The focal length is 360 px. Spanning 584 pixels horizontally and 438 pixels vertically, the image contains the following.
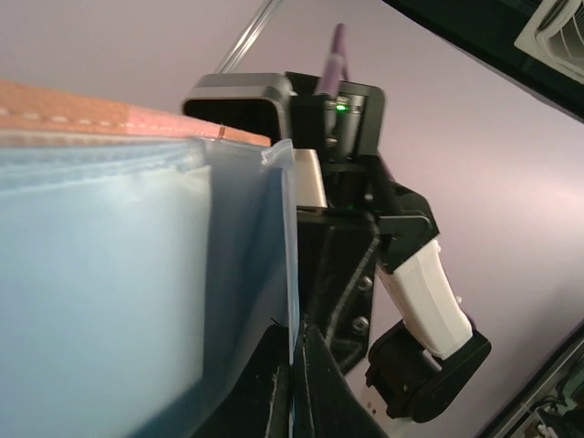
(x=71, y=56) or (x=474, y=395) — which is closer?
(x=71, y=56)

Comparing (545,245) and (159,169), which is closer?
(159,169)

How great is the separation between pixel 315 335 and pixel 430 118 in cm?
82.1

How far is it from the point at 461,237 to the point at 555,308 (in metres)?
0.229

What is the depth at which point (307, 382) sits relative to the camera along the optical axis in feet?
0.209

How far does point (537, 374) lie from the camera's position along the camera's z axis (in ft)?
2.366

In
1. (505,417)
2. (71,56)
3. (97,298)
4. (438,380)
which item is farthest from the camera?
(505,417)

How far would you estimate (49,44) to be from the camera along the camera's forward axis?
22.48 inches

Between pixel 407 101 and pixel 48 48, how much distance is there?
70.3 centimetres

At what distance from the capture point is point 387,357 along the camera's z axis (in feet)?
1.345

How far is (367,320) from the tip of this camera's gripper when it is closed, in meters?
0.078

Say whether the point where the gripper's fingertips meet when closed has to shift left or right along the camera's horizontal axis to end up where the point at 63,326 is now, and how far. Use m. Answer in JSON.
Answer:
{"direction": "left", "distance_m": 0.039}

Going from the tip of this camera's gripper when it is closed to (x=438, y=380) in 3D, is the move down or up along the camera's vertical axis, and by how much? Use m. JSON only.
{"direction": "down", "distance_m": 0.141}

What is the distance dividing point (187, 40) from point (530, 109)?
2.477 feet

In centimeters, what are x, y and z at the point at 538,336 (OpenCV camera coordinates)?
(51.6, 24.8, 73.1)

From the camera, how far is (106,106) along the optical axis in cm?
6.5

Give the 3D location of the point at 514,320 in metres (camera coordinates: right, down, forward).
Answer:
(0.472, 0.219, 0.742)

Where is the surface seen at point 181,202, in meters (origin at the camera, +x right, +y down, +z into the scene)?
(-0.027, -0.004, 0.088)

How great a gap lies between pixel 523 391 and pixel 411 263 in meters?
0.650

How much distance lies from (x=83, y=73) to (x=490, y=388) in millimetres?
1021

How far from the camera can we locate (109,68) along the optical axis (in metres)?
0.682

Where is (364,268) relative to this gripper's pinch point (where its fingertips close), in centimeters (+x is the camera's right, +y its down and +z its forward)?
(3.1, -1.2, 5.7)

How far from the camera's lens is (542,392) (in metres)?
0.700

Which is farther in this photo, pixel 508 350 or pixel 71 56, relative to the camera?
pixel 508 350

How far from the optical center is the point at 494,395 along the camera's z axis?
2.448 ft

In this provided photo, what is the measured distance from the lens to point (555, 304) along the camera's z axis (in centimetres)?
72.5

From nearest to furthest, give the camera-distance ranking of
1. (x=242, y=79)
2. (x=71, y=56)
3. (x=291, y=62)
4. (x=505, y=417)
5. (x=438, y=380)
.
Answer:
1. (x=242, y=79)
2. (x=438, y=380)
3. (x=71, y=56)
4. (x=505, y=417)
5. (x=291, y=62)
